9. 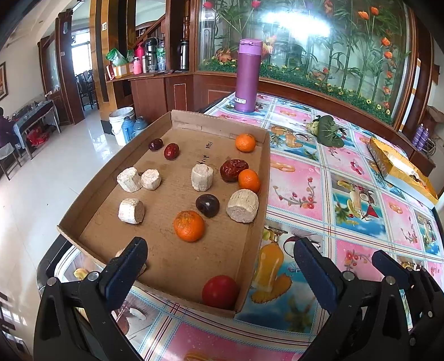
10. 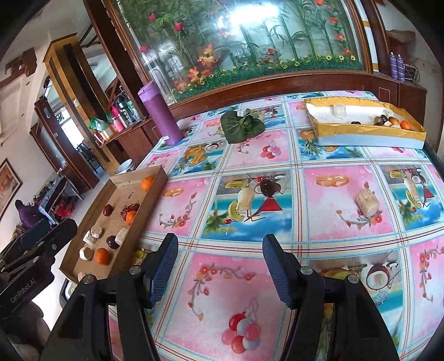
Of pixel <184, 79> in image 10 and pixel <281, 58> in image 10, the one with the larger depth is pixel <184, 79> in image 10.
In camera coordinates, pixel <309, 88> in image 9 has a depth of 105.3cm.
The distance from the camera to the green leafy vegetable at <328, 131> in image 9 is 36.1cm.
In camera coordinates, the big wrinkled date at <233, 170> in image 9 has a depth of 22.9cm.
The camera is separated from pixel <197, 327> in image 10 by 14.3cm.
